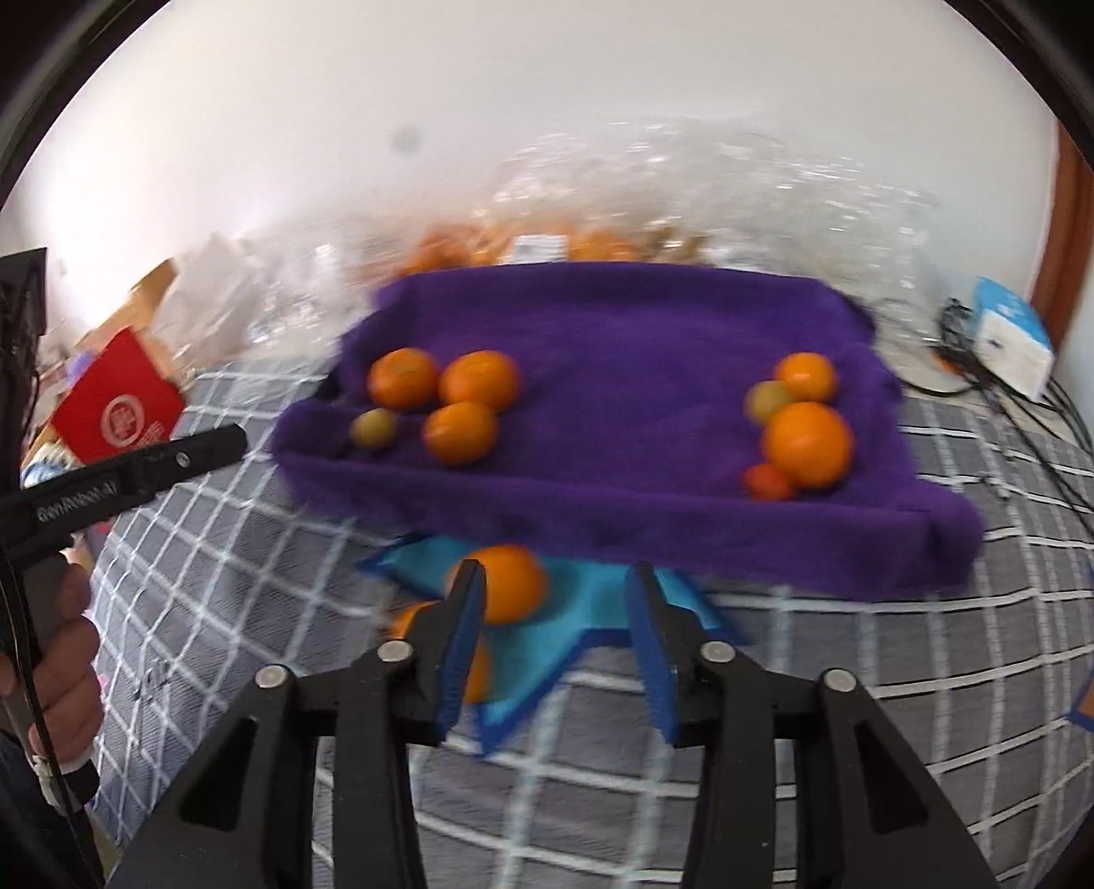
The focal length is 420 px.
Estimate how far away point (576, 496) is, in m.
0.153
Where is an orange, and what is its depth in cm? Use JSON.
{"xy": [509, 582], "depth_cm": 14.9}
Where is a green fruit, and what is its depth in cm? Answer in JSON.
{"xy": [372, 428], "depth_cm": 21.6}
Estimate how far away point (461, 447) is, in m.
0.198
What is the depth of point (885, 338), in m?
0.250
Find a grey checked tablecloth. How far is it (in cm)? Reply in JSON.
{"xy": [889, 649], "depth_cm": 12.2}
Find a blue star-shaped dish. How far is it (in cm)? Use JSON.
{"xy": [587, 602], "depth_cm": 16.4}
